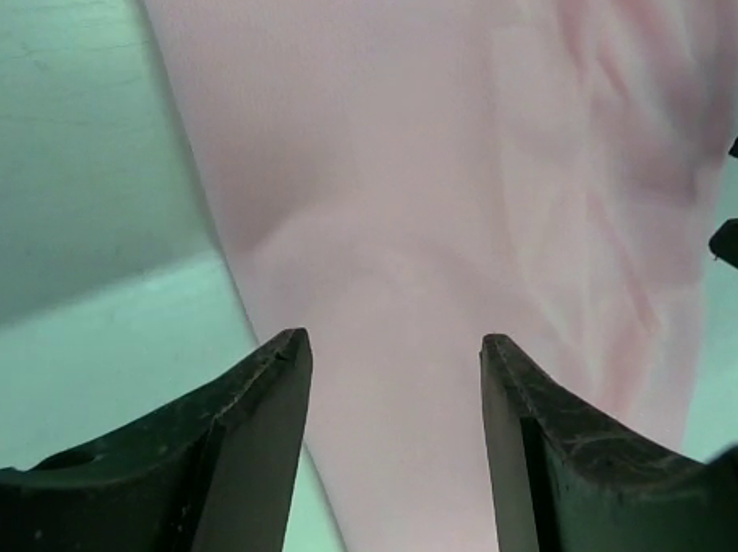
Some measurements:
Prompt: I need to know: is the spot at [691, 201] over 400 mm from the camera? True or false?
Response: false

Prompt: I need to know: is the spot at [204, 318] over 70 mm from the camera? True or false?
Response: true

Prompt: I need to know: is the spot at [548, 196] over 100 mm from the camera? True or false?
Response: true

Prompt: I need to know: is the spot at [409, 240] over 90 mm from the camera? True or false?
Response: true

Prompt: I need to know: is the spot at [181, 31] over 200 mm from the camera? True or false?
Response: false

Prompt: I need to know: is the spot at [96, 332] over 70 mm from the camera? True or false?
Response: true

